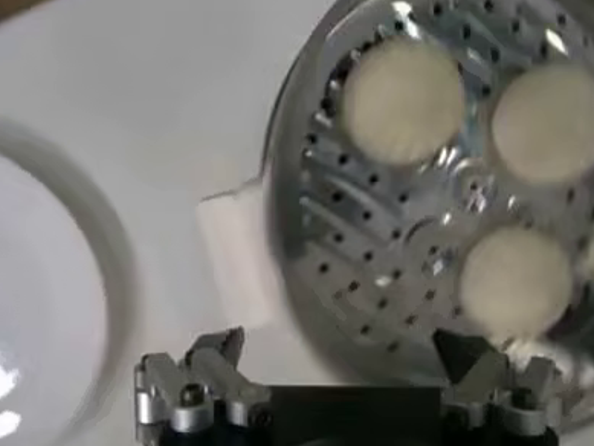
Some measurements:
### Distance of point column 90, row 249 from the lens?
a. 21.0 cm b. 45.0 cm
b.

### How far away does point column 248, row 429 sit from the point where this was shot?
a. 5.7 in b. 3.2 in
a.

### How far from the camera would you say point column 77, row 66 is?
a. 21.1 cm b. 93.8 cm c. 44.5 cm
c.

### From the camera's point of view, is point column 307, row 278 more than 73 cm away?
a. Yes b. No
b.

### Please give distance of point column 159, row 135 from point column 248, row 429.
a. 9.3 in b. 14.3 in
b.

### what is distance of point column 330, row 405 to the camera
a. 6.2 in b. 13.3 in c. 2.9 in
a.

